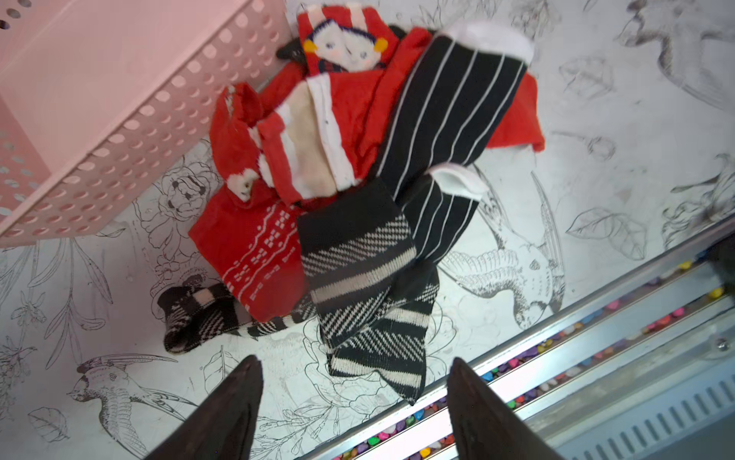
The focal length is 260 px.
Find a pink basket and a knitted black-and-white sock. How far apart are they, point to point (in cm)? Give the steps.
Pink basket: pixel (116, 74), depth ≈ 25.4 cm
Knitted black-and-white sock: pixel (463, 82), depth ≈ 17.1 cm
Gap across the image ≈ 31.2 cm
Depth gap = 25.4 - 17.1 = 8.3 cm
Total distance = √(gap across the image² + depth gap²) = √(31.2² + 8.3²) = 32.3 cm
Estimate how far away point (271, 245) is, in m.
0.206
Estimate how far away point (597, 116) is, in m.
0.225
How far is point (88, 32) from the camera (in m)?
0.255
